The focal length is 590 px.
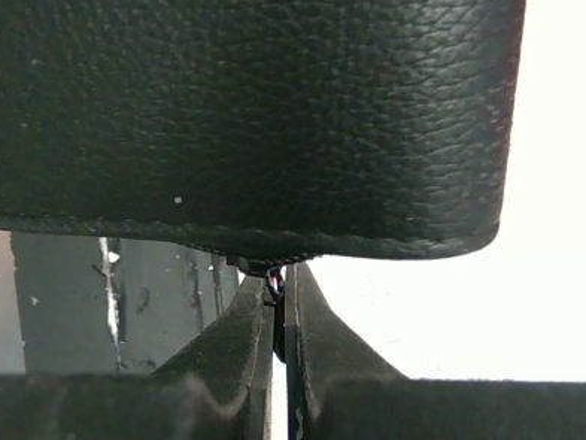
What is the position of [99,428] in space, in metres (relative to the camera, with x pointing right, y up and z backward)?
(-0.011, -0.012, -0.033)

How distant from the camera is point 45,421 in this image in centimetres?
3.3

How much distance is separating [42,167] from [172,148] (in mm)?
20

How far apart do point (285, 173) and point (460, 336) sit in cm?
30.4

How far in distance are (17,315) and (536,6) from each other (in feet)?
1.199

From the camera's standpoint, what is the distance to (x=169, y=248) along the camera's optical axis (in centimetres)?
35.2

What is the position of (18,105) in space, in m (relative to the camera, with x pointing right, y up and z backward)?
(-0.040, 0.017, -0.084)

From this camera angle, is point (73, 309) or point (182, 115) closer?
point (182, 115)

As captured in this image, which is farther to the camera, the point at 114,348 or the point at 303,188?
the point at 114,348

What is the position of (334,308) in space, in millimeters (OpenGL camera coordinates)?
(25, -53, -358)

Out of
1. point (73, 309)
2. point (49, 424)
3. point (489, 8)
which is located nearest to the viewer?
point (49, 424)

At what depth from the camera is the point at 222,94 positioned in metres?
0.082

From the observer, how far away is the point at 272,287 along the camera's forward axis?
12.0 centimetres

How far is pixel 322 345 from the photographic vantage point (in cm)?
8.9

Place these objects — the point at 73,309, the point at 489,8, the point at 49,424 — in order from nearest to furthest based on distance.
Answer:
the point at 49,424 → the point at 489,8 → the point at 73,309

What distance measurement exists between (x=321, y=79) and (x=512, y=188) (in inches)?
12.13

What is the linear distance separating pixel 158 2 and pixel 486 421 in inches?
2.60

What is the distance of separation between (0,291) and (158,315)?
0.310 feet

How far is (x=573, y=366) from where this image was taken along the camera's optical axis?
1.206 feet

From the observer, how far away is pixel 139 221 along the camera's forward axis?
0.092 meters

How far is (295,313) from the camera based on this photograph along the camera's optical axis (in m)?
0.104

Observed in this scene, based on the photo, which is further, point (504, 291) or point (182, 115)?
point (504, 291)

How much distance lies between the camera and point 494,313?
0.363 meters
